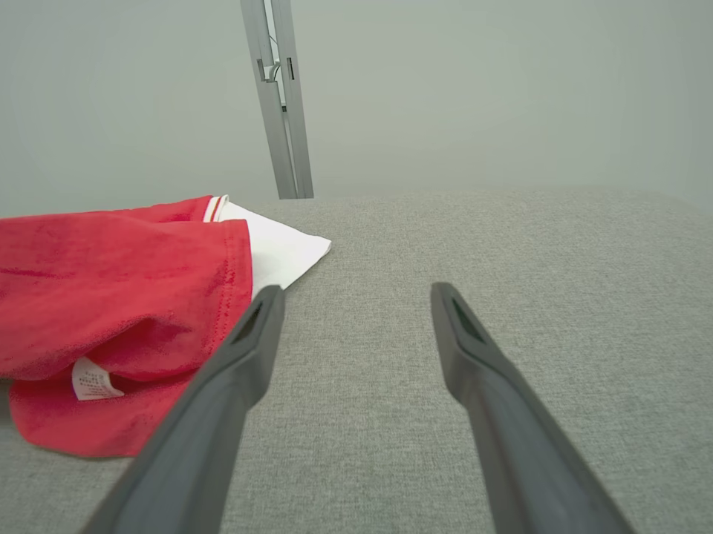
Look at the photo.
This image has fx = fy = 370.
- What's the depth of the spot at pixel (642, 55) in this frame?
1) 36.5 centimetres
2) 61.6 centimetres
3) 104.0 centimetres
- 2) 61.6 centimetres
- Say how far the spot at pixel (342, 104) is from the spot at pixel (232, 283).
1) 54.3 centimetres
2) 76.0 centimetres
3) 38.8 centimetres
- 1) 54.3 centimetres
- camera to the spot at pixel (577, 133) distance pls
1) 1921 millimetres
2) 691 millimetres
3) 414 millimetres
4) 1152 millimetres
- 2) 691 millimetres
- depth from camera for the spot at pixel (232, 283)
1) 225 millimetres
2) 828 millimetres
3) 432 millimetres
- 1) 225 millimetres
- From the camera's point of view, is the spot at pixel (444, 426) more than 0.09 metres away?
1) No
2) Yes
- 2) Yes
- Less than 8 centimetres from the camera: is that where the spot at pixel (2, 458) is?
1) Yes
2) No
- 2) No
